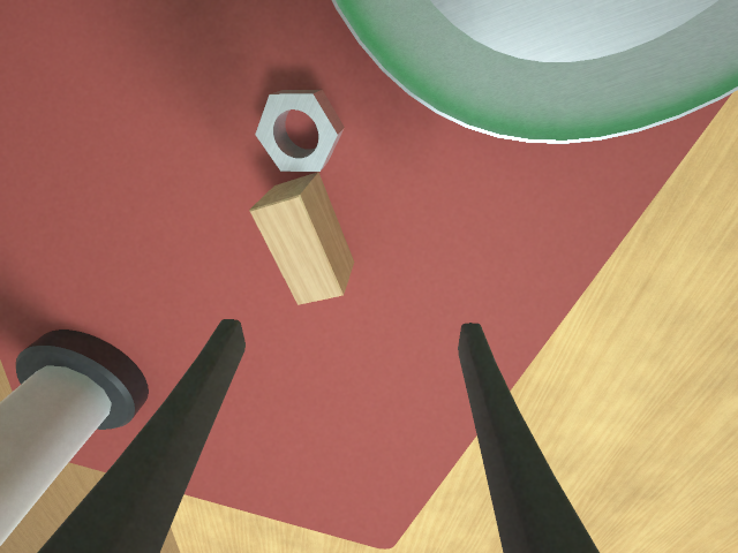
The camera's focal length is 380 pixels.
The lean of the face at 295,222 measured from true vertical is 90 degrees.
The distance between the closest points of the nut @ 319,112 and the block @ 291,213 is 0.2 in.
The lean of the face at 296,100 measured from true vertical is 88 degrees.
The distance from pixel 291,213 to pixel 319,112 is 1.7 in.
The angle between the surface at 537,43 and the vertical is 90 degrees.
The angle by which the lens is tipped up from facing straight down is 33 degrees.
